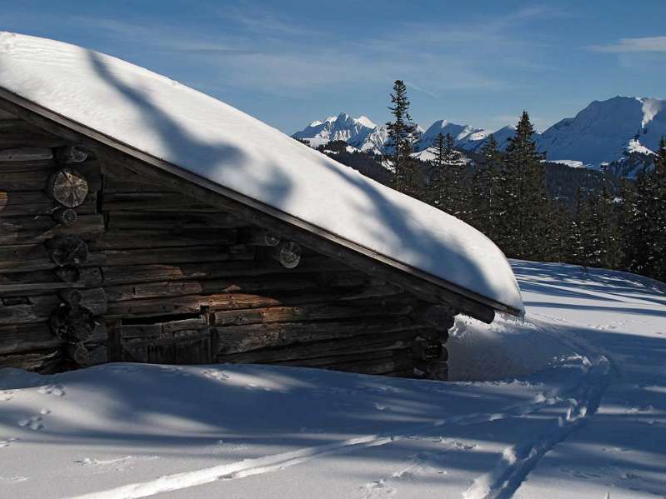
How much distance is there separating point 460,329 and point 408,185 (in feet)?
105

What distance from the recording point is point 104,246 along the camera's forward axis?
6.30 metres

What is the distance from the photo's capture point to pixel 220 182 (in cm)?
582

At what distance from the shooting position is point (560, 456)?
4.64 metres

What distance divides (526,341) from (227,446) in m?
7.44

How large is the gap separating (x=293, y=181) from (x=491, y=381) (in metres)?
3.48

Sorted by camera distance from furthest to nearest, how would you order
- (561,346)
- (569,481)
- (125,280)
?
(561,346), (125,280), (569,481)

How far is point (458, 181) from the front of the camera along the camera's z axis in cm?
5335

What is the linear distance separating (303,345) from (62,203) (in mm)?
3209

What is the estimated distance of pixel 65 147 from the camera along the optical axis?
5.74 m

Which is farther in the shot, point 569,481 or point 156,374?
point 156,374

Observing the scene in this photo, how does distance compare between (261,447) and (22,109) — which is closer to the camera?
(261,447)

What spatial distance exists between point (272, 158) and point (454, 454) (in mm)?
3720

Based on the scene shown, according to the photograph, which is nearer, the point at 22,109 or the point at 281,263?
the point at 22,109

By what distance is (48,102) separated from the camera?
5.38 metres

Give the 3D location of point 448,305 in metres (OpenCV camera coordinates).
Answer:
(1.38, 0.66, 7.15)

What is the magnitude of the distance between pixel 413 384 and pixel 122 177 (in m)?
3.89

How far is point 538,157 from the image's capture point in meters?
42.5

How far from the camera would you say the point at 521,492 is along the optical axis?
12.6 feet

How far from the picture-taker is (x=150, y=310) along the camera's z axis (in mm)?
6553

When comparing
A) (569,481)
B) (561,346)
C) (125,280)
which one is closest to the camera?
(569,481)

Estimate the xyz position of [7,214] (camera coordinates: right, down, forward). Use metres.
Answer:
(-3.11, -0.33, 5.75)

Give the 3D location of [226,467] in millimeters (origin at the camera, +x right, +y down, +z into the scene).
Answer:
(-692, 1417, 3904)
